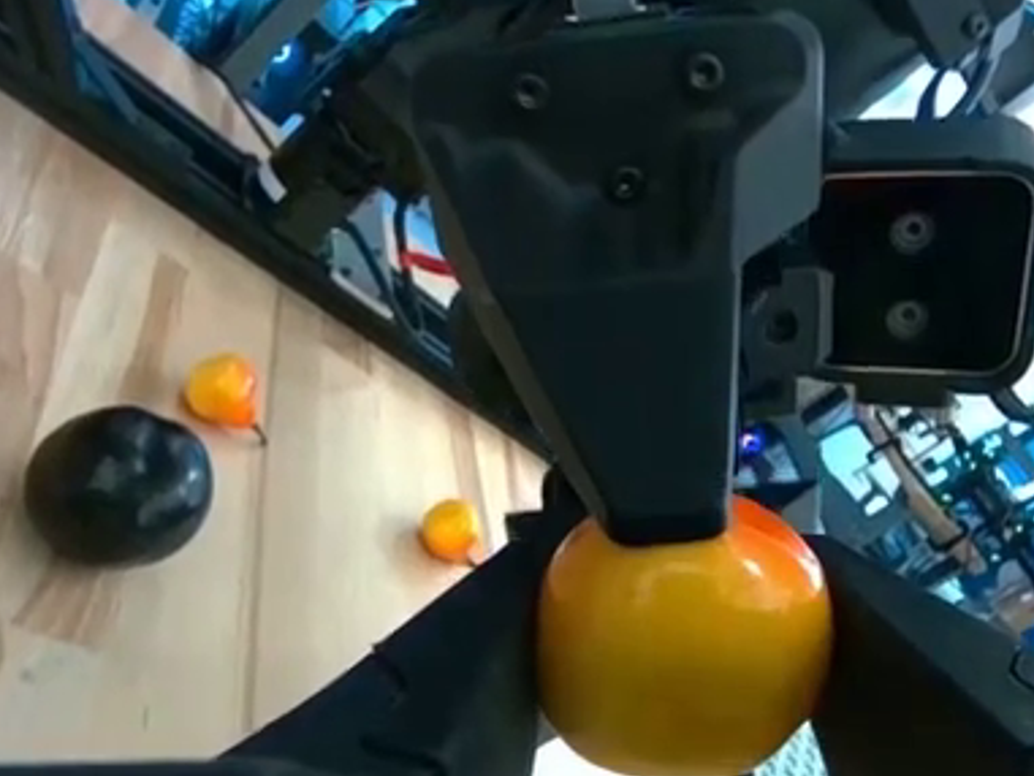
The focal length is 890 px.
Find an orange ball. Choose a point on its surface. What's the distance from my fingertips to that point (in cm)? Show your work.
Where the fingertips would meet: pixel (690, 586), depth ≈ 10.9 cm
Orange ball: pixel (682, 628), depth ≈ 8.4 cm
Ahead = object depth - fingertip depth = 8.4 - 10.9 = -2.5 cm
Right of the fingertips ≈ -0.3 cm
Down from the fingertips ≈ 0.0 cm
Straight-line distance = sqrt(ahead^2 + right^2 + down^2) = sqrt((-2.5)^2 + (-0.3)^2 + 0.0^2) = 2.5 cm
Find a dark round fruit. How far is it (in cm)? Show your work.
Position in the image: (115, 481)
Edges: (119, 408), (119, 565)
Size in the image = 565 - 408 = 157 px
Physical size ≈ 5.4 cm
Depth = focal length * physical size / size in the image = 890 * 5.4 / 157 = 30.6 cm
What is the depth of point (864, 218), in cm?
16.9
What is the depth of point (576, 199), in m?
0.120
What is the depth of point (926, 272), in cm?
17.1
